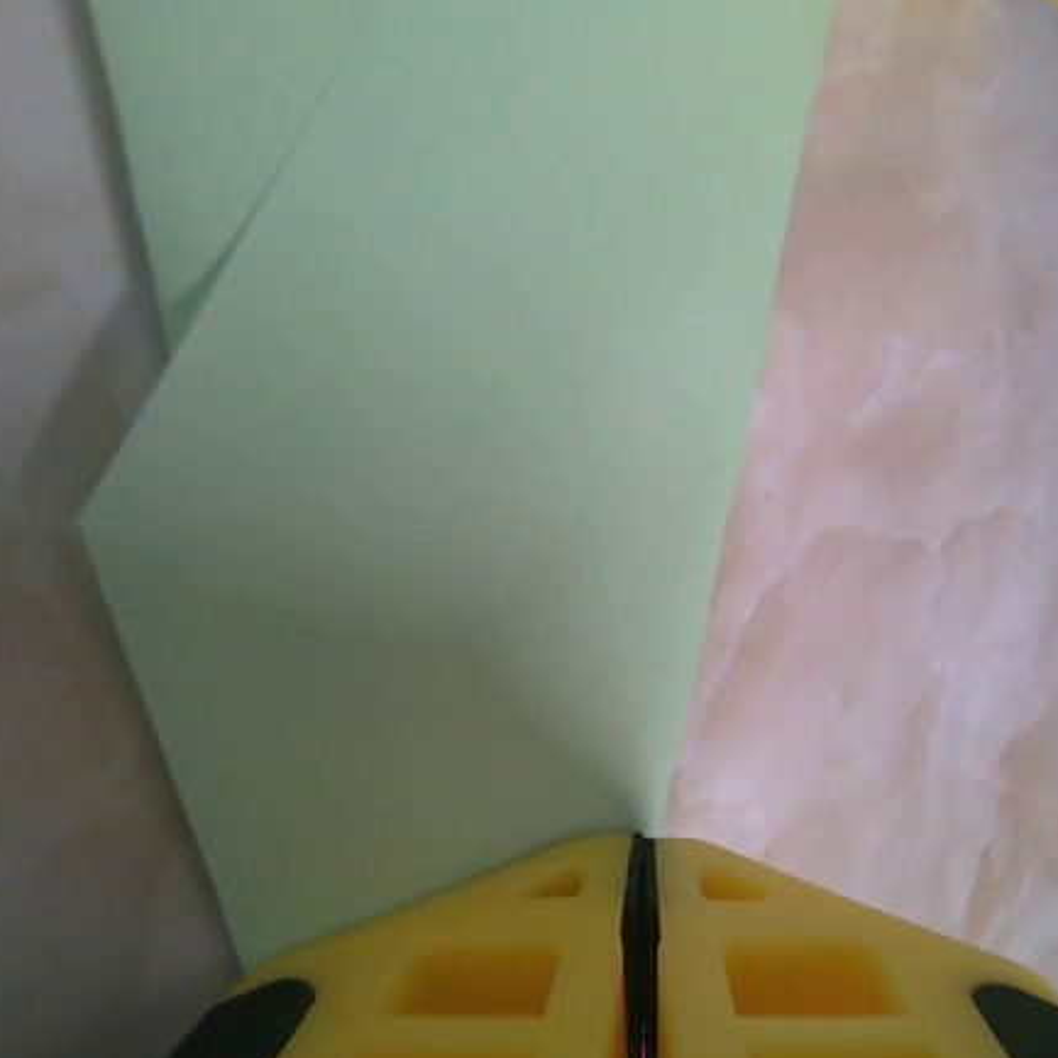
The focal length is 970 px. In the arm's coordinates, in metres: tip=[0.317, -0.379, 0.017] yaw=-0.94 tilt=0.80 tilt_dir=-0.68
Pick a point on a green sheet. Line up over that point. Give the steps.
Green sheet: at (406, 519)
Where the gripper would land: (620, 872)
Gap right in the picture ≈ -0.021 m
Gap up in the picture ≈ 0.040 m
Picture right, in the arm's axes = (cos(yaw), sin(yaw)) = (cos(-0.94), sin(-0.94)) = (0.590, -0.808)
Picture up, in the arm's axes = (-sin(yaw), cos(yaw)) = (0.808, 0.590)
Move = gap right * picture right + gap up * picture up = -0.021 * (0.590, -0.808) + 0.040 * (0.808, 0.590) = (0.020, 0.041) m
Goal = tip + move = (0.317, -0.379) + (0.020, 0.041) = (0.337, -0.338) m
Length of the move = sqrt(0.020^2 + 0.041^2) = 0.046 m
Already lined up (within 0.02 m)? 0.046 >= 0.02, so no
